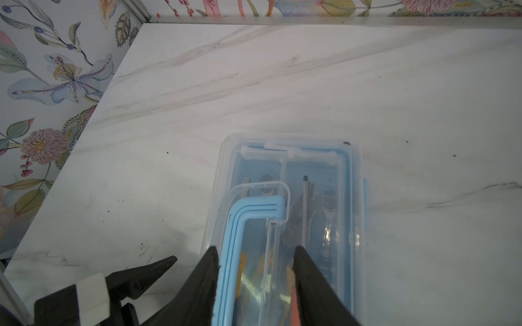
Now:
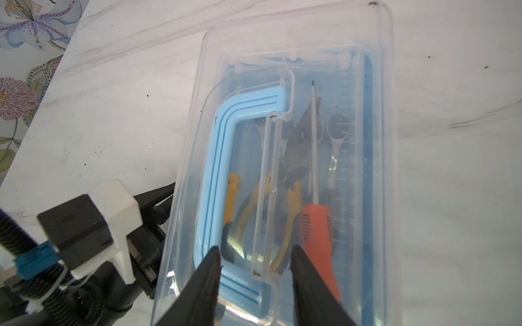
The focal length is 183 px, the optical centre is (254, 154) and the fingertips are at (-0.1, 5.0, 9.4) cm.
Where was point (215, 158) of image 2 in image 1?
[228, 250]
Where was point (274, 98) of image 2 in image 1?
[275, 206]
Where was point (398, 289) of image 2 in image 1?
out of view
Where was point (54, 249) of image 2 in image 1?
out of view
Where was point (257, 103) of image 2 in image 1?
[262, 207]
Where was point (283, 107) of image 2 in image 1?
[282, 216]
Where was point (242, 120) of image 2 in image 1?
[250, 218]
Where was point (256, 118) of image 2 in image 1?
[261, 218]
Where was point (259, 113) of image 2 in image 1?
[263, 215]
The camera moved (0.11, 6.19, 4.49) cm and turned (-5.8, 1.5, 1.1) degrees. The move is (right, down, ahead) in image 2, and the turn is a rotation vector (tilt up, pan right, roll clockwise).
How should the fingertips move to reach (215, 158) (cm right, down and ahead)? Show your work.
Same point in image 1: (228, 250)
Lens distortion: small, but non-square pixels can throw off triangulation
Estimated depth: about 12.9 cm
Right of the camera = (x - centre x) * depth / focal length = (215 - 254) * 12.9 / 183 = -2.7 cm
Down from the camera = (y - centre y) * depth / focal length = (158 - 154) * 12.9 / 183 = 0.3 cm
From the fingertips = (right, down, depth) - fingertips = (-2.7, 0.3, 12.9) - (-0.1, 5.0, 9.4) = (-2.6, -4.7, 3.5) cm
Between the fingers? no
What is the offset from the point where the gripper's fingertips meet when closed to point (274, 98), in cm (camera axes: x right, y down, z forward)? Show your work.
Same point in image 1: (275, 206)
Lens distortion: small, but non-square pixels can throw off triangulation
Estimated depth: about 12.5 cm
Right of the camera: about 1.4 cm
Down from the camera: about -3.6 cm
From the fingertips = (right, down, depth) - fingertips = (1.4, -3.6, 12.5) - (-0.1, 5.0, 9.4) = (1.5, -8.6, 3.1) cm
Between the fingers? no
